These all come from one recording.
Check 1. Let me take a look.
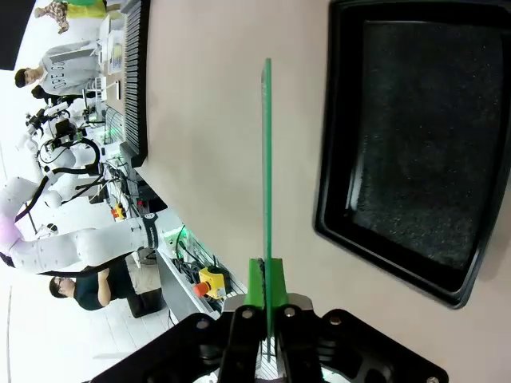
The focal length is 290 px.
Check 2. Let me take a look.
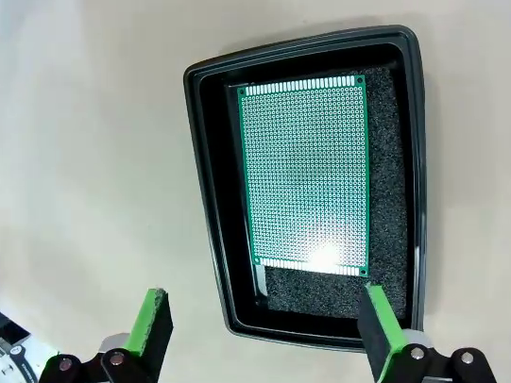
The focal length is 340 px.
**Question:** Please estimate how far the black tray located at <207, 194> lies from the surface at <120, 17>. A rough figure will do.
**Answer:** distance from the black tray located at <207, 194> to the surface at <120, 17> is roughly 18 centimetres

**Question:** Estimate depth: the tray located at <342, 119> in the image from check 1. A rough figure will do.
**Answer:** The depth at the tray located at <342, 119> in the image from check 1 is 20 centimetres.

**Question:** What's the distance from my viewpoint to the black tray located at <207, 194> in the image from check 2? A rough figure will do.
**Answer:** Seen from the camera, the black tray located at <207, 194> in the image from check 2 lies at a depth of 21 centimetres.

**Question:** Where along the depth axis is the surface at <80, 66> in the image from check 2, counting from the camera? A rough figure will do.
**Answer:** From the lens, the surface at <80, 66> in the image from check 2 is about 29 centimetres away.

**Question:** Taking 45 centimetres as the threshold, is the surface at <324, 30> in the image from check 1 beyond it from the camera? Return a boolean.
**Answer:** False

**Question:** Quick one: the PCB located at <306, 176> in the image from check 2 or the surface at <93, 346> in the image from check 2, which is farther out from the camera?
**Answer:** From the camera's viewpoint, the farther of the surface at <93, 346> in the image from check 2 and the PCB located at <306, 176> in the image from check 2 is the surface at <93, 346> in the image from check 2.

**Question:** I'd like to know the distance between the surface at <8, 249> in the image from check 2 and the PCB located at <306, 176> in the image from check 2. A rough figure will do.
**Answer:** Between the surface at <8, 249> in the image from check 2 and the PCB located at <306, 176> in the image from check 2, the distance is 53 centimetres.

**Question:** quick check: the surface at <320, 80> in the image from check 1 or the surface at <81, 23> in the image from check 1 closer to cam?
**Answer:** The nearer to the camera, of the surface at <320, 80> in the image from check 1 and the surface at <81, 23> in the image from check 1, is the surface at <320, 80> in the image from check 1.

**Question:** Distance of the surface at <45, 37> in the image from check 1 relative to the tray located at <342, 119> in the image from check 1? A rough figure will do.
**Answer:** The distance of the tray located at <342, 119> in the image from check 1 from the surface at <45, 37> in the image from check 1 is about 528 centimetres.

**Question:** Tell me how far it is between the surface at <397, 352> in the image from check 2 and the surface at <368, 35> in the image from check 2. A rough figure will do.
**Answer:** The 3D distance between the surface at <397, 352> in the image from check 2 and the surface at <368, 35> in the image from check 2 comes to 14 centimetres.

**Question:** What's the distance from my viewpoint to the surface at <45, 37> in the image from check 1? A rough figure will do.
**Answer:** From where the picture was taken, the surface at <45, 37> in the image from check 1 is about 321 centimetres away.

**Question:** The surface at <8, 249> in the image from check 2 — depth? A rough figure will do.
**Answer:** The surface at <8, 249> in the image from check 2 appears at a camera distance of 46 centimetres.

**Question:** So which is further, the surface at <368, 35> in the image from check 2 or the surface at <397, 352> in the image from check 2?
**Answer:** Depth comparison of the surface at <368, 35> in the image from check 2 and the surface at <397, 352> in the image from check 2: the farther is the surface at <368, 35> in the image from check 2.

